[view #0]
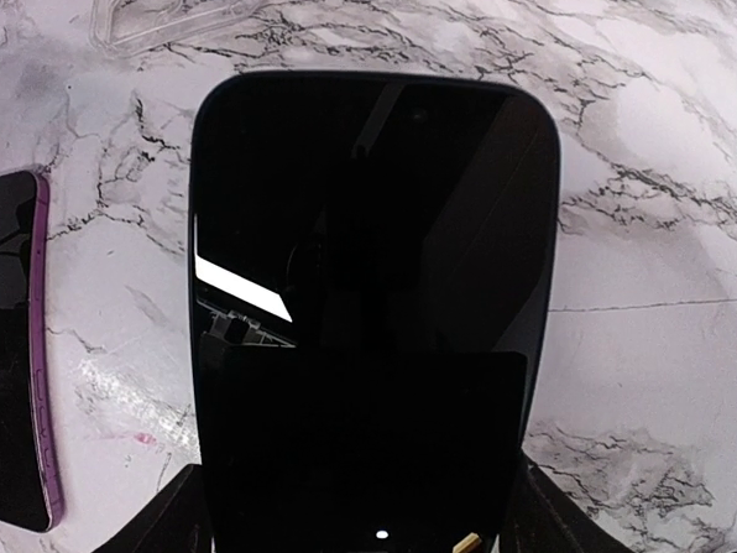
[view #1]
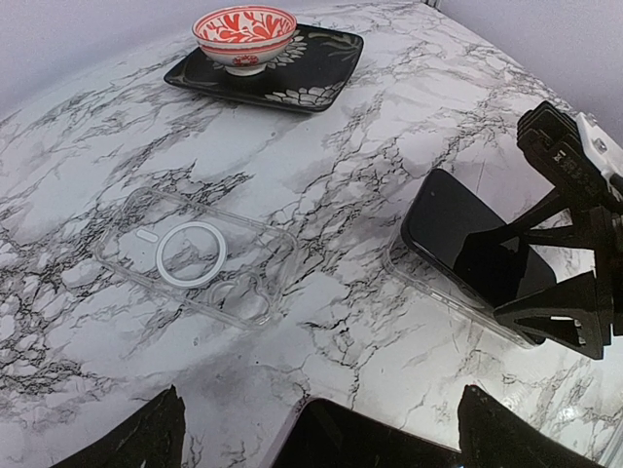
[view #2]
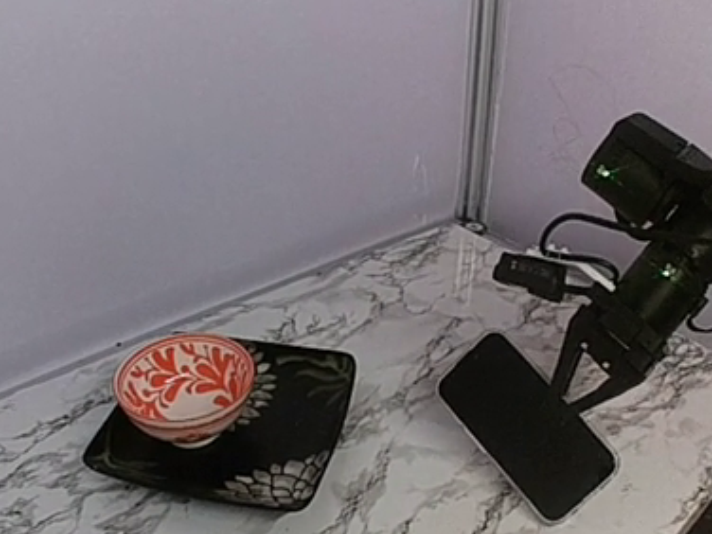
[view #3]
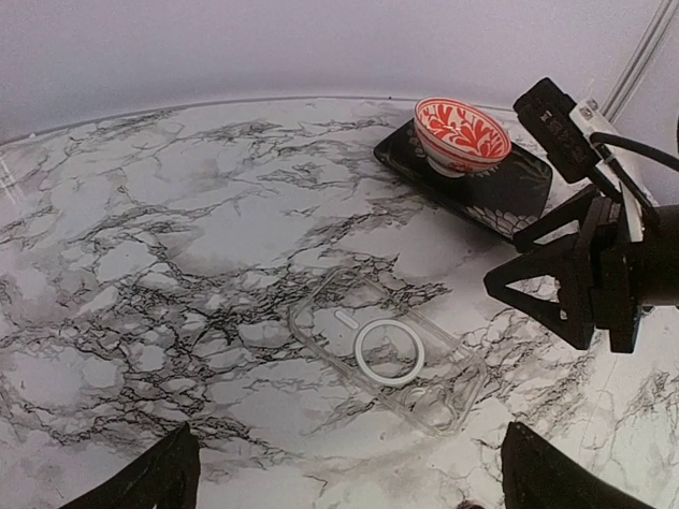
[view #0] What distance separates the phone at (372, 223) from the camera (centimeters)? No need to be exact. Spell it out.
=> eight centimetres
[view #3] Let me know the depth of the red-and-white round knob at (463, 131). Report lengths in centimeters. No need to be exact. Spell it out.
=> forty-one centimetres
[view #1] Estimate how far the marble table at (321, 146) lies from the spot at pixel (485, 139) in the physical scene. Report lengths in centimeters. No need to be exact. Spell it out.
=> nineteen centimetres
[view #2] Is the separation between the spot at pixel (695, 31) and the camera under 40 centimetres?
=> no
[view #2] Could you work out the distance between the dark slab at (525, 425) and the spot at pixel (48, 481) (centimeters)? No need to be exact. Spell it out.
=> thirty-nine centimetres
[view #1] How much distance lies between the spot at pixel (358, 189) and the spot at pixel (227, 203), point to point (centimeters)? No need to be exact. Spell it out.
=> eleven centimetres
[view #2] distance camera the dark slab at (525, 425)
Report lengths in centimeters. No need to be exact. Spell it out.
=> forty-seven centimetres
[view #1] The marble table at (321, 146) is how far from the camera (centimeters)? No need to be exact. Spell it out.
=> thirty centimetres
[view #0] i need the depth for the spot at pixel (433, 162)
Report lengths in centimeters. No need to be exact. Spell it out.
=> eight centimetres
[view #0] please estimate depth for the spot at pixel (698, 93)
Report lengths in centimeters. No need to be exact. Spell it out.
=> fourteen centimetres
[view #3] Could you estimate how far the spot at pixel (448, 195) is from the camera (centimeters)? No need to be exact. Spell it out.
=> thirty-seven centimetres
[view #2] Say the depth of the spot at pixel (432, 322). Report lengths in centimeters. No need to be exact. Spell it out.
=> sixty-seven centimetres
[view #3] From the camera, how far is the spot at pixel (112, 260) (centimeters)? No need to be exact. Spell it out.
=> twenty-eight centimetres
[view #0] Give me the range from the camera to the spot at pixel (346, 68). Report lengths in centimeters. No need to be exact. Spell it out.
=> fourteen centimetres
